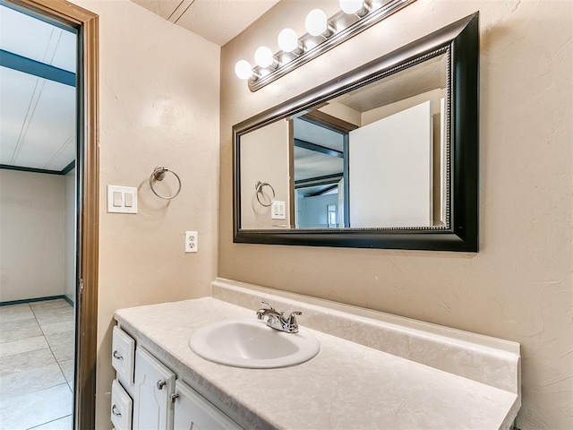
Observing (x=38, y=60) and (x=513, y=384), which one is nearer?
(x=513, y=384)

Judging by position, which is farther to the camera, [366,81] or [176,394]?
[366,81]

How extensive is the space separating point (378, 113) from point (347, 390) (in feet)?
2.76

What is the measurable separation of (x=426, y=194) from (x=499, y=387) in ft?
1.67

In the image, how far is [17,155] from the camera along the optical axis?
4156 mm

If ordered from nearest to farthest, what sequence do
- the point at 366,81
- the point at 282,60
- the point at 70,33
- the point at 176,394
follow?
the point at 176,394 < the point at 366,81 < the point at 282,60 < the point at 70,33

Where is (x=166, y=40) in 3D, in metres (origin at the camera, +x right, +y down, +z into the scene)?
(-0.61, -0.88, 1.54)

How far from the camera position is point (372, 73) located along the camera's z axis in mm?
1030

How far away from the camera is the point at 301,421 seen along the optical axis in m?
0.59

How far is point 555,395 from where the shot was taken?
2.26ft

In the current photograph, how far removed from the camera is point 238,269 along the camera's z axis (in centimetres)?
158

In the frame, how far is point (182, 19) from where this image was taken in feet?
5.02

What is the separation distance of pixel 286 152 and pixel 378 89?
1.58 feet

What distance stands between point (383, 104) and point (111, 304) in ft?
4.48

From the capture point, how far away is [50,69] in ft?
6.27

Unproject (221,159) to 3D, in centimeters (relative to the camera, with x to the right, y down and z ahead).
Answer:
(-37, -31, 174)

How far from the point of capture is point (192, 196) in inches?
64.1

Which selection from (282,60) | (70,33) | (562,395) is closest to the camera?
(562,395)

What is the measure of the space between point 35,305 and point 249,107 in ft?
16.4

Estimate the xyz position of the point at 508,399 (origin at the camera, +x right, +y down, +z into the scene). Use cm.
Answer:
(49, 41, 68)

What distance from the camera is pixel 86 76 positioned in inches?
51.1

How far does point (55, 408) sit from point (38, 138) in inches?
115

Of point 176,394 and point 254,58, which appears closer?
point 176,394
